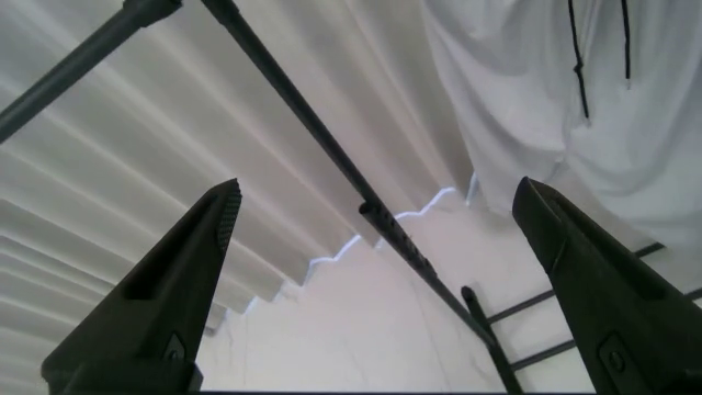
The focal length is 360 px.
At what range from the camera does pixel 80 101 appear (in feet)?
3.013

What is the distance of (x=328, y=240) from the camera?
1503 millimetres

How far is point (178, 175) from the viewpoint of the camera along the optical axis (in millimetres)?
1136

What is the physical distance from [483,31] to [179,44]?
738 mm

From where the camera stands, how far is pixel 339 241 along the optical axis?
1.526 meters

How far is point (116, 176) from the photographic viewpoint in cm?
108.9

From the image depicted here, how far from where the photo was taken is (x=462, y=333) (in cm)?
110.9

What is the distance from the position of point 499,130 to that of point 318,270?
1.147 metres

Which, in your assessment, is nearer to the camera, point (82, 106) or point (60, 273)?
point (82, 106)

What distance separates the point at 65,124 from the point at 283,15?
2.159 feet

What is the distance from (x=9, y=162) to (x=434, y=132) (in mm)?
1285

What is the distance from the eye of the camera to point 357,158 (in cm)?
125.2

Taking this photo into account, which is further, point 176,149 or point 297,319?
point 297,319

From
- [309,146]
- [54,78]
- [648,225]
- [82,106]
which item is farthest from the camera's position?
[309,146]

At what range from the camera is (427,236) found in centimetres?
140.6

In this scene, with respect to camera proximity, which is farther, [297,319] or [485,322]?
[297,319]

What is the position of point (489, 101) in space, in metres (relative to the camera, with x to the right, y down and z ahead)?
(0.230, -0.160, 0.578)

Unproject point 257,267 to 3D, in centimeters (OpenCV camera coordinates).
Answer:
(-39.1, 28.9, 150.5)

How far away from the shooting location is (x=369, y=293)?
138.7 cm

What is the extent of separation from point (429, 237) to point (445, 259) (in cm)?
12.5

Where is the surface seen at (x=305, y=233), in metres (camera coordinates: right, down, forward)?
(-0.177, 0.138, 1.441)

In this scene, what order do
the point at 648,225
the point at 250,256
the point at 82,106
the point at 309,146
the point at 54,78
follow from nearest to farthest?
the point at 54,78 < the point at 648,225 < the point at 82,106 < the point at 309,146 < the point at 250,256

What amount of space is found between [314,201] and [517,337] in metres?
0.803
